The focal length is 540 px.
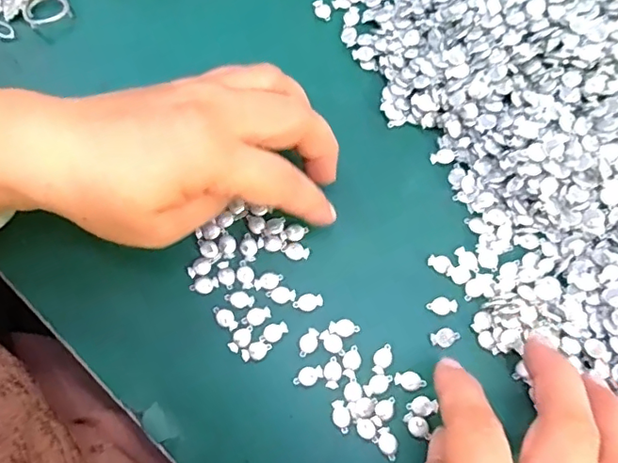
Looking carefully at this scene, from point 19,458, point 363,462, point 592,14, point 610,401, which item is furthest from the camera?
point 592,14

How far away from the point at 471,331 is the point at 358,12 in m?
0.186

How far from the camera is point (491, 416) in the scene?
204mm

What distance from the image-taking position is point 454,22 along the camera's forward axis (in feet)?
0.927

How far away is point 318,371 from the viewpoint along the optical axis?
0.257m

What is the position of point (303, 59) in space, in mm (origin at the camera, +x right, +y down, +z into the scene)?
(-3, -98, 308)

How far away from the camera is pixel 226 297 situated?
26.5 cm

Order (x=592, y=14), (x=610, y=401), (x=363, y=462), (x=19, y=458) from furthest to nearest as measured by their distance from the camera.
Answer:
(x=592, y=14) > (x=363, y=462) > (x=610, y=401) > (x=19, y=458)

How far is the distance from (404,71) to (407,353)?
0.145 metres

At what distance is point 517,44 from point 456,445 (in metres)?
0.190

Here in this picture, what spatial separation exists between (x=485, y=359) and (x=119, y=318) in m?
0.178

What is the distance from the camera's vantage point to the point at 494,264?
270 mm

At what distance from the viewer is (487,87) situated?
27.6cm

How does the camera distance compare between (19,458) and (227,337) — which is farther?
(227,337)

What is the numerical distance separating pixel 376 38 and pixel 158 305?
18.5cm

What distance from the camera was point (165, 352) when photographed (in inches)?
10.20

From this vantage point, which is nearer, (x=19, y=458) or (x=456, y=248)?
(x=19, y=458)

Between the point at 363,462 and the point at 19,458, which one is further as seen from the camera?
the point at 363,462

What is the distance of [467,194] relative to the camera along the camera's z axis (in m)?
0.278

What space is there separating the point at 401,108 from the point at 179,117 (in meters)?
0.129

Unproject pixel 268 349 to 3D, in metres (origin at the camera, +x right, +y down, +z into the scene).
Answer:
(-0.020, 0.057, 0.259)

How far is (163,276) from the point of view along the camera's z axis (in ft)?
0.884

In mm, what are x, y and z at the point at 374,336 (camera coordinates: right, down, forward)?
(31, 50, 261)
